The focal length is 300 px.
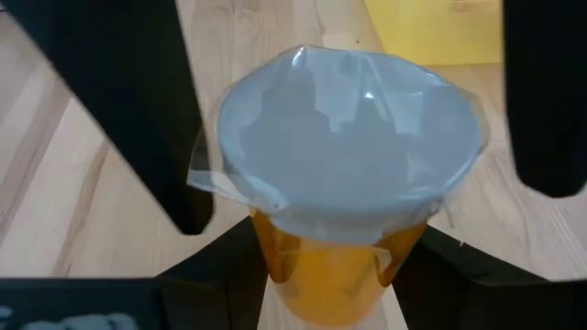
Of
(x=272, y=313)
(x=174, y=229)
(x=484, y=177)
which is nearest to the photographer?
(x=272, y=313)

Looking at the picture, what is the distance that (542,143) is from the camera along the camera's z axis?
53mm

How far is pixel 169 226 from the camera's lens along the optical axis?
197mm

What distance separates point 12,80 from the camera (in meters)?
0.273

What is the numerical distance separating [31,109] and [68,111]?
3.2cm

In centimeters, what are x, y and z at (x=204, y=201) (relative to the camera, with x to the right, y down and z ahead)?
(-1.8, 0.7, 6.1)

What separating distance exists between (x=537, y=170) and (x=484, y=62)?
29.8 cm

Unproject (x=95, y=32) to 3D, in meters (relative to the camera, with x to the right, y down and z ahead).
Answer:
(-0.028, -0.019, 0.042)

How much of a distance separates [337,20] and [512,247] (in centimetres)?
27.7

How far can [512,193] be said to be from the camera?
215mm

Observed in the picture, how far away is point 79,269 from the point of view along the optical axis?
0.592 ft

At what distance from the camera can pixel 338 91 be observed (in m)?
0.061

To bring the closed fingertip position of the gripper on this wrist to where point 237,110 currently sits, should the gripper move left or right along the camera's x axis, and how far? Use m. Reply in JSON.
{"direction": "left", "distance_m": 0.022}

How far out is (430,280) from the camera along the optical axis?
71 mm

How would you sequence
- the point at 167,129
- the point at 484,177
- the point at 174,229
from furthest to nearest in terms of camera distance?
the point at 484,177 > the point at 174,229 > the point at 167,129

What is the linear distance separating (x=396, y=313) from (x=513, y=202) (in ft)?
0.397

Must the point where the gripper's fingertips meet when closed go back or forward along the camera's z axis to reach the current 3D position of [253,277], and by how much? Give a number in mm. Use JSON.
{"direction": "back", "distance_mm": 30}

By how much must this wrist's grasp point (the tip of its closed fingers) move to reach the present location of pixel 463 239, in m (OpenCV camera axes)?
(0.101, 0.030, 0.086)

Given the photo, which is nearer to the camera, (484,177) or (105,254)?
(105,254)

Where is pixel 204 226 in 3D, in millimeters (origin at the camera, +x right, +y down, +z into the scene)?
(-19, 13, 62)

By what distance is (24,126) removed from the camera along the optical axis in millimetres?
243

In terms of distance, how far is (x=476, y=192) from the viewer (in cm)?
21.4

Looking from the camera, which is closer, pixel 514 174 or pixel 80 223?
pixel 80 223

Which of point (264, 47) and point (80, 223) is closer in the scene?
point (80, 223)

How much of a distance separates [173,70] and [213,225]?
0.507ft

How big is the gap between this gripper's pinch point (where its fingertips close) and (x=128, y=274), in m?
0.140
